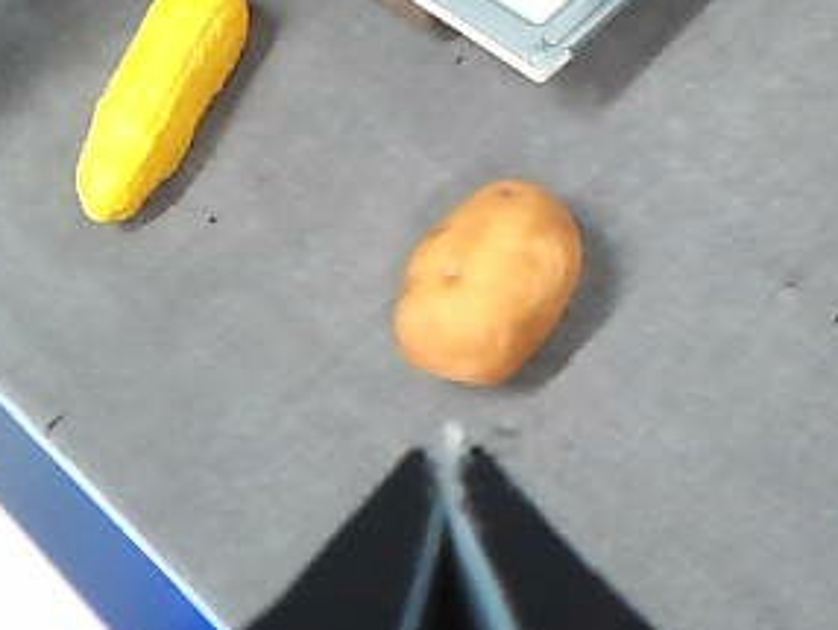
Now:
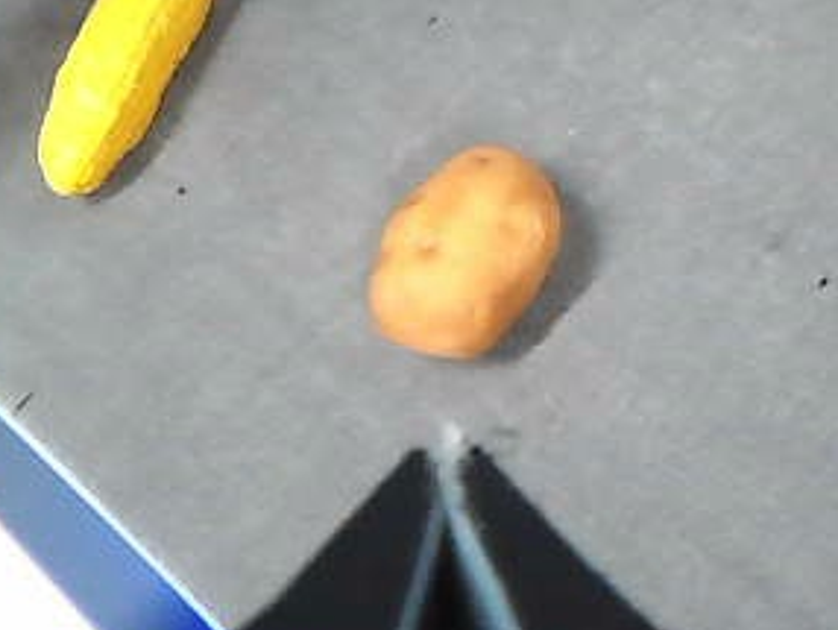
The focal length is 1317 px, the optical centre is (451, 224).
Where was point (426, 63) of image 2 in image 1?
[453, 100]
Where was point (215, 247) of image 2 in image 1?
[244, 275]
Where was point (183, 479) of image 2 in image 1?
[208, 499]
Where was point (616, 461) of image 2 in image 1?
[633, 489]
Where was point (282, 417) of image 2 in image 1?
[306, 440]
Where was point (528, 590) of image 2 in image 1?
on the gripper
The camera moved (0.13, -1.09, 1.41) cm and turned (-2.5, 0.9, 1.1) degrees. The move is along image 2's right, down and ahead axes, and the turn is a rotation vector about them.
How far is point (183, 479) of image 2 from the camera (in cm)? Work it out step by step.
Same point in image 1: (208, 499)
Lens distortion: small
With the camera's turn undone = (208, 499) rotated by (2.5, -0.9, -1.1) degrees = (193, 445)
Shift in y = 445 - 479 = -34 px
Pixels from centre = 445 - 224 = 221 px
Depth = (focal length * move down - pixels from centre * move ahead) / shift = (1317 * (-1.09) - 221 * 1.41) / (-34) = (-1435.53 - 311.61) / (-34) = -1747.14 / (-34) = 51.4 cm
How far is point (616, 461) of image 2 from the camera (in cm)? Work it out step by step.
Same point in image 1: (633, 489)
Lens distortion: small
With the camera's turn undone = (633, 489) rotated by (2.5, -0.9, -1.1) degrees = (615, 426)
Shift in y = 426 - 461 = -35 px
Pixels from centre = 426 - 224 = 202 px
Depth = (focal length * move down - pixels from centre * move ahead) / shift = (1317 * (-1.09) - 202 * 1.41) / (-35) = (-1435.53 - 284.82) / (-35) = -1720.35 / (-35) = 49.2 cm
